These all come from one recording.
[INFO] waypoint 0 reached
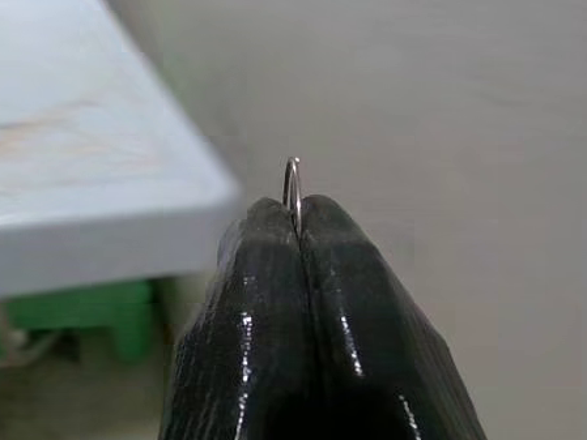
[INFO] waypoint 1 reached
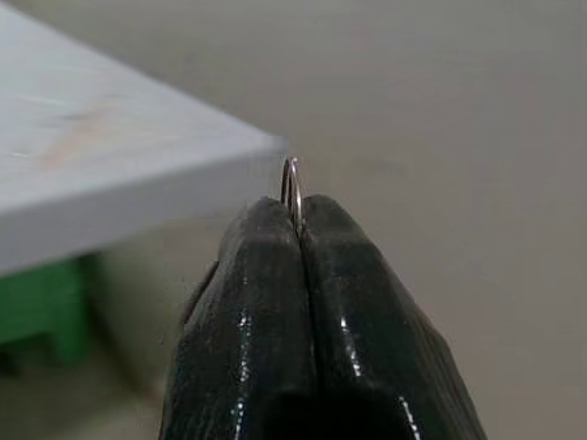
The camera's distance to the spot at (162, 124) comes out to 41.1 centimetres.
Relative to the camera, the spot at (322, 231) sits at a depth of 8.0 centimetres.
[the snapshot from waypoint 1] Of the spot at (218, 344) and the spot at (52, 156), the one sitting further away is the spot at (52, 156).
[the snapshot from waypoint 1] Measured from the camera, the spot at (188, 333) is 6.6 centimetres away.
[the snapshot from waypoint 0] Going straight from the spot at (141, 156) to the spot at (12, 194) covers 8.1 centimetres.
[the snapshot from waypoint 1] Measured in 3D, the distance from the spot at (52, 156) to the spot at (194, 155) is 9.5 centimetres.
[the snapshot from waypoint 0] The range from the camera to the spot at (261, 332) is 6.1 centimetres.
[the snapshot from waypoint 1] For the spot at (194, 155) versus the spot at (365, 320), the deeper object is the spot at (194, 155).
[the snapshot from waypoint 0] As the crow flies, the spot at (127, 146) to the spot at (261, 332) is 28.0 centimetres.
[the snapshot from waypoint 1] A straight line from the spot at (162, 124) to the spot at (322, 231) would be 35.6 centimetres long.
